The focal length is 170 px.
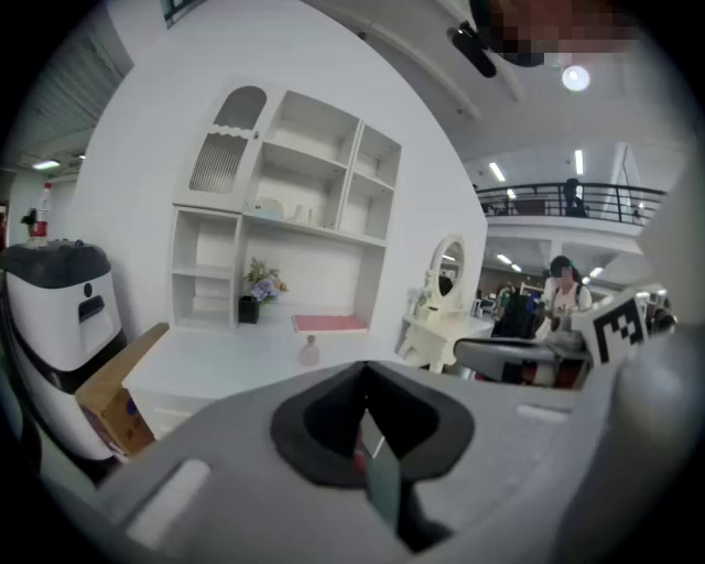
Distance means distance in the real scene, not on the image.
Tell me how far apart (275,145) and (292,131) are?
306 millimetres

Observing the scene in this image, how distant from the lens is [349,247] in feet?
4.135

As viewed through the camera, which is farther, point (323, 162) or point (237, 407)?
point (323, 162)

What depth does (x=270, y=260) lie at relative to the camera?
1000 millimetres

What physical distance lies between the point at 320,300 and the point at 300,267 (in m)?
0.293

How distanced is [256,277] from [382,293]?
2.873 feet

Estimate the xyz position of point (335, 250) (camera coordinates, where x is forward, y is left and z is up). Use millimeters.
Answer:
(1212, 149, 225)

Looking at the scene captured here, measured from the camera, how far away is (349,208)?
3.805 feet

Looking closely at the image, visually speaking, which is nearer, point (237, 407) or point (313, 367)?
point (237, 407)

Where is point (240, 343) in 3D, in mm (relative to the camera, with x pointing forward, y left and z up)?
(674, 547, -297)

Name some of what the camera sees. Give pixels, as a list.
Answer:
- bottle (308,351)

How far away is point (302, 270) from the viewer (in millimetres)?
1120

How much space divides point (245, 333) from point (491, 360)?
0.971 m

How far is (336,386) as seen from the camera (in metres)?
0.074

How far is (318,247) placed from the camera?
3.751 ft

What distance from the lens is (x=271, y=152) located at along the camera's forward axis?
0.698m

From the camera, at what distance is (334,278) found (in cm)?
125.2

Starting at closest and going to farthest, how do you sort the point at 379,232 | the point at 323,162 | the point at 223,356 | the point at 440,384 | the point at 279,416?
the point at 279,416, the point at 440,384, the point at 223,356, the point at 323,162, the point at 379,232
